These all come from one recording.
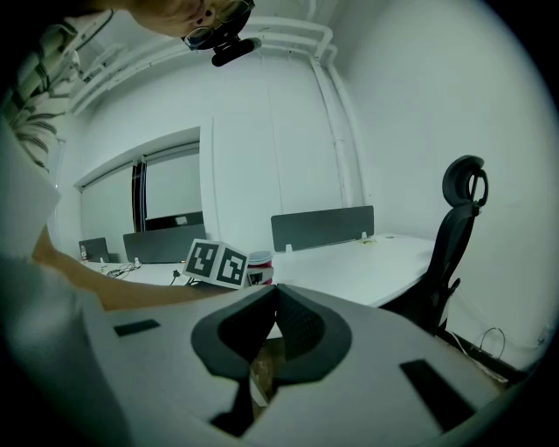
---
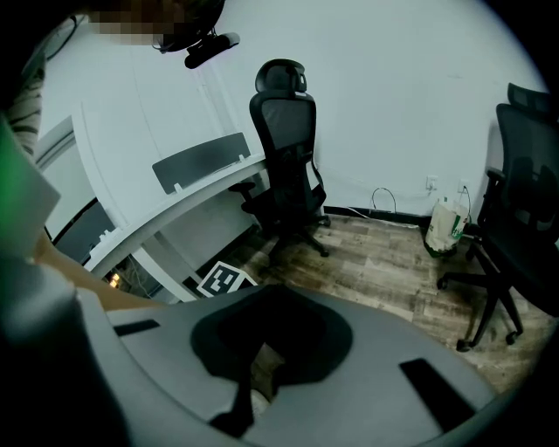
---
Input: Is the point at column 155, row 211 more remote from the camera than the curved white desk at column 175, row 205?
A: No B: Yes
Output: A: No
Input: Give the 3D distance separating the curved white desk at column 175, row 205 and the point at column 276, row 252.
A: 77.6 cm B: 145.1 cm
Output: A: 77.6 cm
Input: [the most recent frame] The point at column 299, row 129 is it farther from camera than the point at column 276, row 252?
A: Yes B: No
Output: B: No
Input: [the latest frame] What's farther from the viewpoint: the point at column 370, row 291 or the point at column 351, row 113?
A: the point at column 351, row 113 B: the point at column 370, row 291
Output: A: the point at column 351, row 113
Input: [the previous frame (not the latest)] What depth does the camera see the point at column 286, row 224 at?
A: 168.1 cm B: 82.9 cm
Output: B: 82.9 cm
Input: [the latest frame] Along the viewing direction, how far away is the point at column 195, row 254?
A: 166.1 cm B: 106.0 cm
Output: B: 106.0 cm
